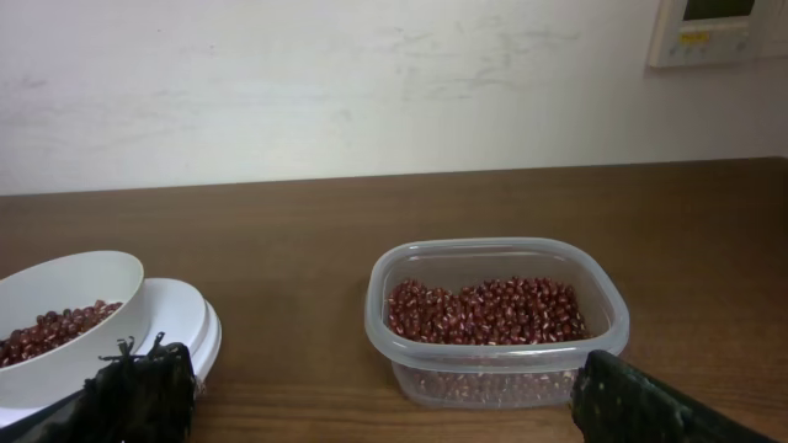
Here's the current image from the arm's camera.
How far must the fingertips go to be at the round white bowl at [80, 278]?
33.4 cm
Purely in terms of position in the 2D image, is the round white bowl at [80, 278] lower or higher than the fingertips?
higher
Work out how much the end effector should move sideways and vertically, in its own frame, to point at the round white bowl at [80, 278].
left by 25.0 cm, then down by 10.3 cm
